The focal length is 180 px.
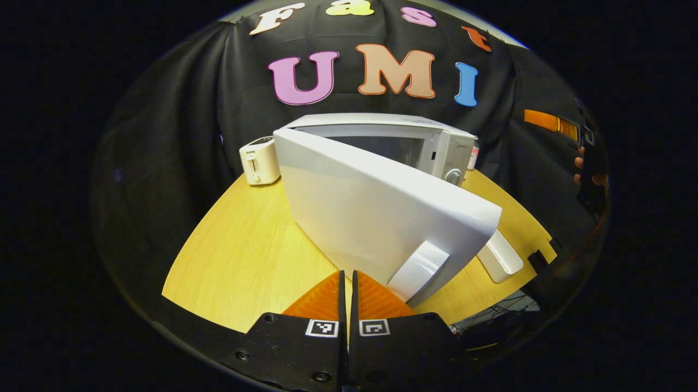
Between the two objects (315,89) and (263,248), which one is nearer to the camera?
(263,248)

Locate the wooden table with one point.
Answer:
(245, 261)

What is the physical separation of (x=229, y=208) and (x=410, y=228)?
53.0cm

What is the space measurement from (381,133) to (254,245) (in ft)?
1.24

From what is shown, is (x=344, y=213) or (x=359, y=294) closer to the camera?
(x=359, y=294)

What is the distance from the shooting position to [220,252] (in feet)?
0.99

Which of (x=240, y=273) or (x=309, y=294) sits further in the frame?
(x=240, y=273)

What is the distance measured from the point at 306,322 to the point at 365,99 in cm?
77.4

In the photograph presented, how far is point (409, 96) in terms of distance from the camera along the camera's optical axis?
1.939 ft

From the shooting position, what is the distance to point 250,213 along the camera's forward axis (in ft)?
1.41

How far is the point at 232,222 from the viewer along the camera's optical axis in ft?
1.30

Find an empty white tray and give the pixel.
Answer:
(498, 253)

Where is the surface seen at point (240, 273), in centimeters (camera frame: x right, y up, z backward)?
(-21.5, -16.6, -26.6)

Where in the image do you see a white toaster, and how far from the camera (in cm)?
(260,160), 50.4 cm

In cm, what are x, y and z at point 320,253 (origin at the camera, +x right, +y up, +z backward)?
(-5.7, -12.0, -32.5)

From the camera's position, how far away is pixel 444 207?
0.10 m

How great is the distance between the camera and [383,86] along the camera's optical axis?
1.865ft

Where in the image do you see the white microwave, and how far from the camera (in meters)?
[381,130], 0.301 meters

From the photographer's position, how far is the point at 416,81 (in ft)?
1.78

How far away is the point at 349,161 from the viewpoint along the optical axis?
0.15 meters

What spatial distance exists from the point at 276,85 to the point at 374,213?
2.540 feet
